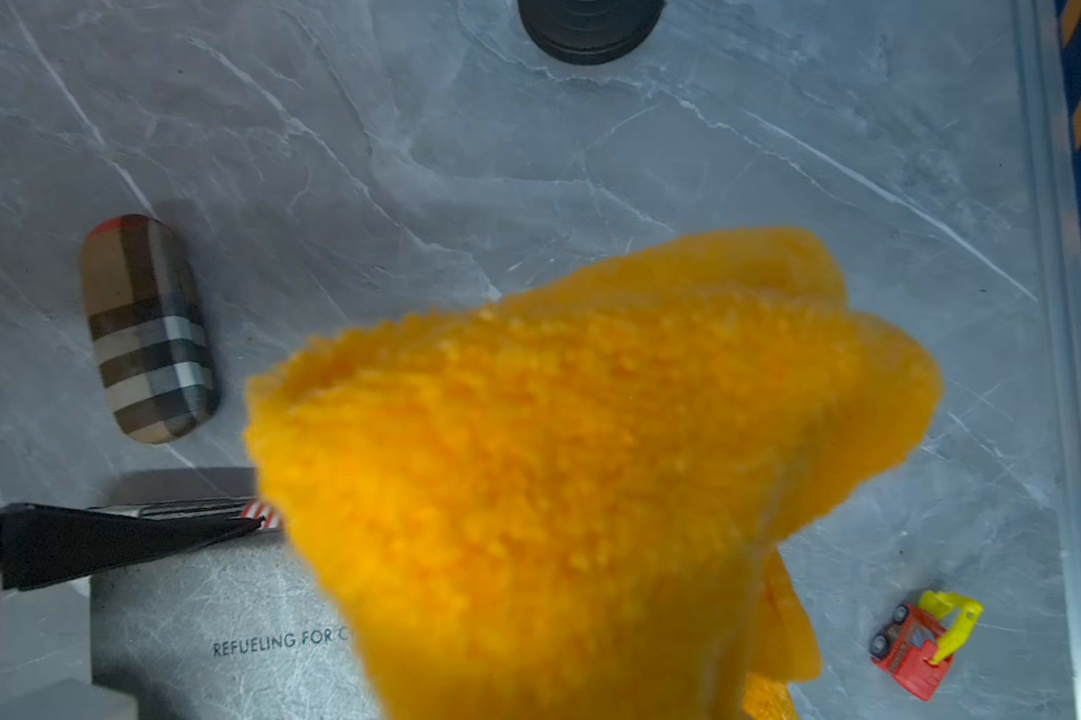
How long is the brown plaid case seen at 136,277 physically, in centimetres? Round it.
~16 cm.
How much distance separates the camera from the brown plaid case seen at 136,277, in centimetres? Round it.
~35 cm.
